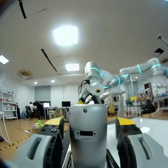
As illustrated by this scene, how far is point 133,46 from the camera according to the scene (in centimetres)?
196.6

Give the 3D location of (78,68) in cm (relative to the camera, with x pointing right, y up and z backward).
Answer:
(-28.3, 73.1, -351.7)

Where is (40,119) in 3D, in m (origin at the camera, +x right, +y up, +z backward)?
(-2.676, -2.112, -3.556)

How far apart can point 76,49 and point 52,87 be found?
351.6 cm

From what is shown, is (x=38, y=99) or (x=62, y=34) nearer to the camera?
(x=62, y=34)

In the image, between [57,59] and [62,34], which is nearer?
[62,34]

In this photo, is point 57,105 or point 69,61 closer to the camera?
point 69,61

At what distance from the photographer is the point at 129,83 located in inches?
175.43

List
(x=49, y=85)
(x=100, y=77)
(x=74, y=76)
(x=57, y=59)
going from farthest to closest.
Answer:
(x=49, y=85)
(x=74, y=76)
(x=57, y=59)
(x=100, y=77)

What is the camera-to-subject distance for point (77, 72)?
3.92 metres

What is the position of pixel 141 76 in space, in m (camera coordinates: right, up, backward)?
(4.126, 0.623, -4.205)

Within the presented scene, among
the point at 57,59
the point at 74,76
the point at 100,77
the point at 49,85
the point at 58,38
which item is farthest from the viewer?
the point at 49,85

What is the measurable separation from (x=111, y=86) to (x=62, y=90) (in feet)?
15.03

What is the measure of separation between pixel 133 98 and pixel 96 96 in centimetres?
484.7

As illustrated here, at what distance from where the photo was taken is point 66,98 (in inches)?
185.76

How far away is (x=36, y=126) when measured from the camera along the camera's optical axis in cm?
166.5

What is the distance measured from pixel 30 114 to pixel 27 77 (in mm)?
2285

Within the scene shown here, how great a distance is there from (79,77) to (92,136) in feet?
14.50

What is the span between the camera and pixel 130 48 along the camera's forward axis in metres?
2.10

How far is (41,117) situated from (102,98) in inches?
171.13

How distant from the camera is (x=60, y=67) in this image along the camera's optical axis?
3252 mm

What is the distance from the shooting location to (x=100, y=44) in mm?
2060

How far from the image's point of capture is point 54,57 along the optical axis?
8.280 ft
